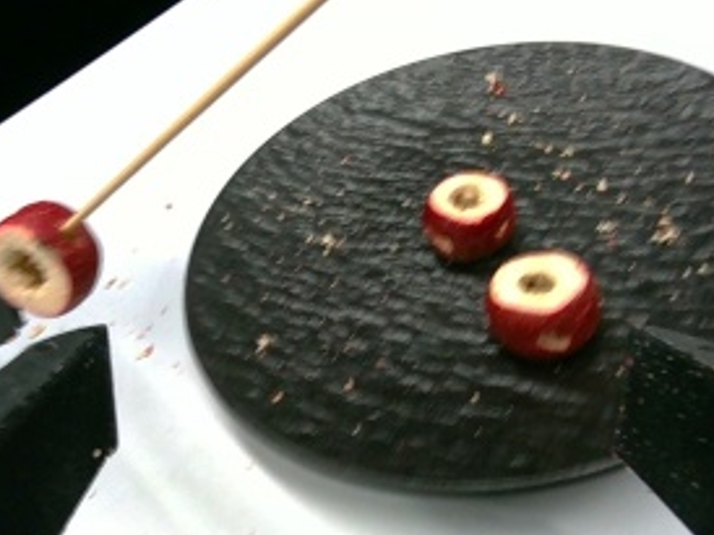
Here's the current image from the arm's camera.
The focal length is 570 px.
### If the camera rolled a full turn around its lens axis, which side of the image would the black plate @ (x=663, y=176) be on, right or left?
right

### If the arm's fingers were set just wide enough for the black plate @ (x=663, y=176), would they be too narrow for the fruit @ (x=37, y=259)?
no

